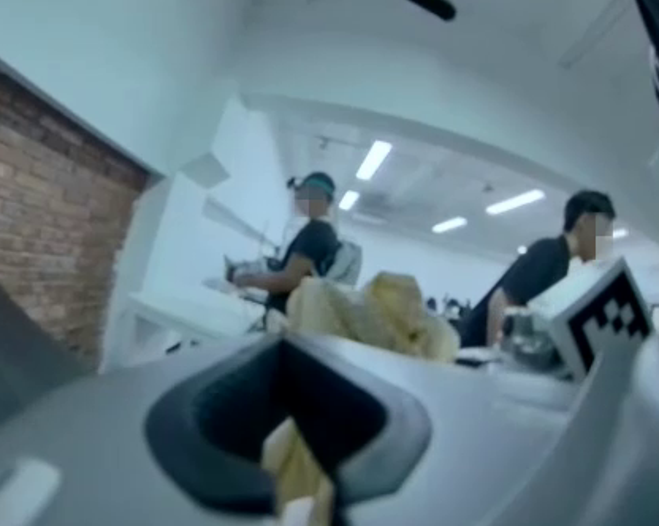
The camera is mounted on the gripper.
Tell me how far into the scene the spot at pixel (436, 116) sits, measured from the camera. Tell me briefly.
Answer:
Roughly 1.313 m from the viewpoint.
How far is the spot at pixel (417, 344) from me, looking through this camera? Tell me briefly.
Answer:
That's 0.148 m.
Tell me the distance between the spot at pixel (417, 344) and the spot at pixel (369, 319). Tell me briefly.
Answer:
I get 0.034 m.
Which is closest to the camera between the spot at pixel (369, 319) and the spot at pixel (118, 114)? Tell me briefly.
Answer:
Should be the spot at pixel (369, 319).
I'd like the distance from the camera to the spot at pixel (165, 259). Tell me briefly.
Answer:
1.158 m from the camera.
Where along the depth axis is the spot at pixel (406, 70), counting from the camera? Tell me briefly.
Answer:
It's about 1.298 m away.
